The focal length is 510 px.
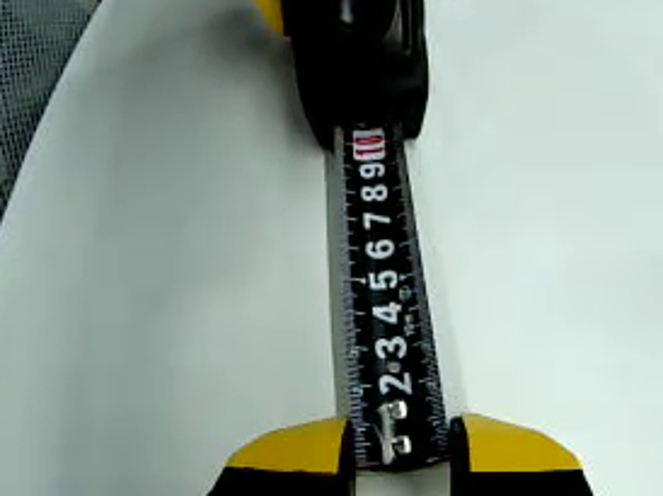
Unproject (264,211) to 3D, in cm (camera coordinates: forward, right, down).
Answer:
(18.0, -2.4, -1.2)

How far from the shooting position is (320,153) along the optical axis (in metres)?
0.191

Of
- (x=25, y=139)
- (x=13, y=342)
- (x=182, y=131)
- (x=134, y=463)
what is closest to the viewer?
(x=134, y=463)

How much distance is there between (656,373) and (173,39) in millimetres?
262

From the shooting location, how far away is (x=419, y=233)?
16.4cm

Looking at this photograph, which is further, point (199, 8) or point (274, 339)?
point (199, 8)

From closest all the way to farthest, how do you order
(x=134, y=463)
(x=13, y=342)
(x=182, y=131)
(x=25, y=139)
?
(x=134, y=463) < (x=13, y=342) < (x=182, y=131) < (x=25, y=139)

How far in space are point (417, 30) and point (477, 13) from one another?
0.084 metres

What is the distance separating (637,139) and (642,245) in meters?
0.049

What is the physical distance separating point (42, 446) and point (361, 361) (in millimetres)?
113

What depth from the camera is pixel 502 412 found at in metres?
0.128

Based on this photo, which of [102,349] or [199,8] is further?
[199,8]

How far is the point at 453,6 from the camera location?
0.742ft

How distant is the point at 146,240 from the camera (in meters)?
0.181

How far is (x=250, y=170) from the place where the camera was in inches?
7.51

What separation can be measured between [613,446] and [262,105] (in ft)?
0.594

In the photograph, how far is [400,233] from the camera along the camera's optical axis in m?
0.154

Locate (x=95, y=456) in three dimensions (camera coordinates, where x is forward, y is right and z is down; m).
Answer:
(0.141, -0.075, 0.067)

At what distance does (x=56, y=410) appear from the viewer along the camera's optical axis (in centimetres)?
15.0

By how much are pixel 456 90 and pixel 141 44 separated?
17.2 cm

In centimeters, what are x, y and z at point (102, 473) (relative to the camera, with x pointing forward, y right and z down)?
(13.7, -7.2, 7.1)

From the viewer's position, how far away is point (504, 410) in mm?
128

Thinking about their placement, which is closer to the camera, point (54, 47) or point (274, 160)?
point (274, 160)
